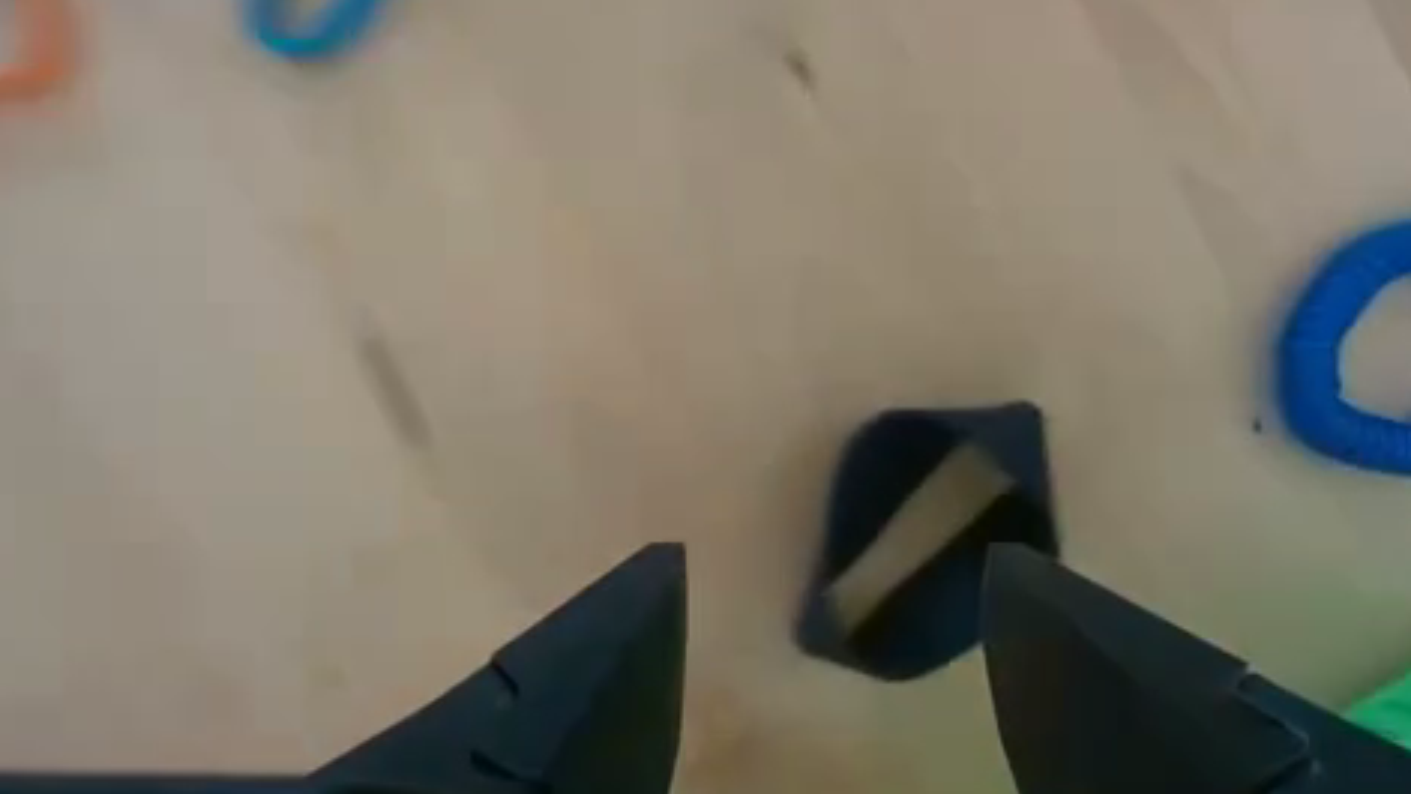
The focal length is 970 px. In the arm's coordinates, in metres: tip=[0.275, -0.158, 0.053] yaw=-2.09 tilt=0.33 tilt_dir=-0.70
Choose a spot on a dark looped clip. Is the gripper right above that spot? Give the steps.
Dark looped clip: at (918, 630)
Spot straight below the gripper: (779, 520)
Error right in the picture ~ 0.022 m
Error up in the picture ~ -0.017 m
Picture right, in the arm's axes = (cos(yaw), sin(yaw)) = (cos(-2.09), sin(-2.09)) = (-0.496, -0.868)
Picture up, in the arm's axes = (-sin(yaw), cos(yaw)) = (0.868, -0.496)
Move = error right * picture right + error up * picture up = 0.022 * (-0.496, -0.868) + (-0.017) * (0.868, -0.496) = (-0.026, -0.011) m
Goal = tip + move = (0.275, -0.158) + (-0.026, -0.011) = (0.249, -0.169) m
Length of the move = sqrt((-0.026)**2 + (-0.011)**2) = 0.028 m
Lined up (within 0.02 m)? 0.028 >= 0.02, so no
